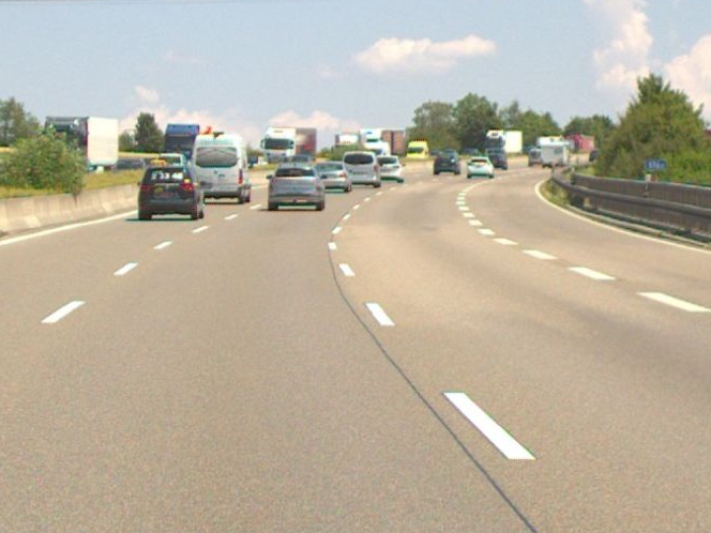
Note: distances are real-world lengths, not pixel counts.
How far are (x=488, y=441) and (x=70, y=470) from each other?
3.55 metres

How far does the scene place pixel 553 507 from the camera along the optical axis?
17.5 metres

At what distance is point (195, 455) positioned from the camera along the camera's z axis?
65.6 feet

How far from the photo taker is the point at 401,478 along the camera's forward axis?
18.9 metres

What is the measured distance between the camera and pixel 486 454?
2053 centimetres

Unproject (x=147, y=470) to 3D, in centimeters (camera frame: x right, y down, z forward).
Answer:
(-109, 106, 1920)

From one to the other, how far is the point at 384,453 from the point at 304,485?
7.39ft

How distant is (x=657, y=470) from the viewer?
19.6 m

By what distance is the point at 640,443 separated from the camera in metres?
21.6

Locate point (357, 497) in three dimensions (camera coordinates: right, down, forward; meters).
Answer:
(0.01, 1.11, 17.79)

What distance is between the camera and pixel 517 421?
23415mm

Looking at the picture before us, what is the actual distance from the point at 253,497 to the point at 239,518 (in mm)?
985

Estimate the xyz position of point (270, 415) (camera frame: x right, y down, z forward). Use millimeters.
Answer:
(-551, 957, 23715)

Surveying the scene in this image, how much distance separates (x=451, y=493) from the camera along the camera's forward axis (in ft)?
59.6

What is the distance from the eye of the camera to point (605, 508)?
17354mm

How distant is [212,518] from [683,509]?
7.56 feet
